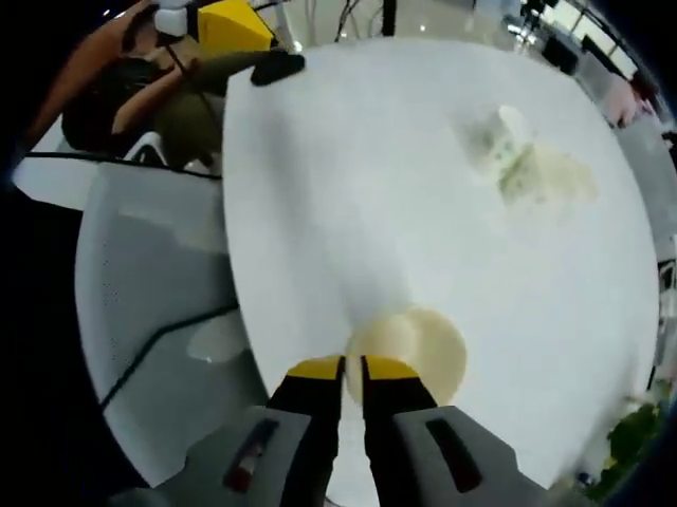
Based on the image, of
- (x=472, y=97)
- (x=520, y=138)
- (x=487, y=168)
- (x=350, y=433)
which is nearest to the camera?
(x=520, y=138)

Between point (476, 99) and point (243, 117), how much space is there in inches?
14.53

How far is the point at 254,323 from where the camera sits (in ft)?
0.698

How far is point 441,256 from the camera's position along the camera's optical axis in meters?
0.215

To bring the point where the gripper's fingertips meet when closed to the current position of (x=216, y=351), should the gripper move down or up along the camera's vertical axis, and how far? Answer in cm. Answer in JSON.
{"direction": "down", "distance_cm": 5.1}

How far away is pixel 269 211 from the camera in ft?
0.764

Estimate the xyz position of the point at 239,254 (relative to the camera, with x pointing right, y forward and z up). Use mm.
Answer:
(-121, 227, 3)

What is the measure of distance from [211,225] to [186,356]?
0.159 metres

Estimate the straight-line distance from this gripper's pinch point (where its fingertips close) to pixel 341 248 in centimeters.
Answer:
11.5

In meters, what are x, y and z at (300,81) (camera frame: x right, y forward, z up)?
(-0.078, 0.272, 0.281)

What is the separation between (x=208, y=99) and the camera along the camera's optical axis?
0.482 m

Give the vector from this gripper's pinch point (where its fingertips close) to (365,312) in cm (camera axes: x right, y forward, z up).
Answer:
(0.4, 8.2, 0.2)

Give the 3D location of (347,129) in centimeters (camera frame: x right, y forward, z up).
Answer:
(-0.2, 24.7, 15.9)

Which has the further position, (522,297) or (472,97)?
(472,97)

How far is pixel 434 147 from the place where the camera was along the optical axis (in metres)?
0.238

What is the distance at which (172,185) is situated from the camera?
19.0 centimetres

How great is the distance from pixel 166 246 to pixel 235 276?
88 millimetres

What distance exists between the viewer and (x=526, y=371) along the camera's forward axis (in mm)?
184

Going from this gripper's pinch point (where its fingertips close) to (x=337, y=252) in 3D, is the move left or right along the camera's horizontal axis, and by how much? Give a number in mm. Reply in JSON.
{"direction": "left", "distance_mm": 23}

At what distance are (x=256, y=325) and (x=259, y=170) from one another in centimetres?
18.1

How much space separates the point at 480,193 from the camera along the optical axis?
0.737ft

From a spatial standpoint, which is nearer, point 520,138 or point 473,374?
point 520,138

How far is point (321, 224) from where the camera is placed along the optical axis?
227 millimetres

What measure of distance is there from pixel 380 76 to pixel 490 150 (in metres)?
0.211

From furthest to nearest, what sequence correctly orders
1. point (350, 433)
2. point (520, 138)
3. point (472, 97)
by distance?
point (472, 97) → point (350, 433) → point (520, 138)

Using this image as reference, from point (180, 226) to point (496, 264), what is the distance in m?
0.356
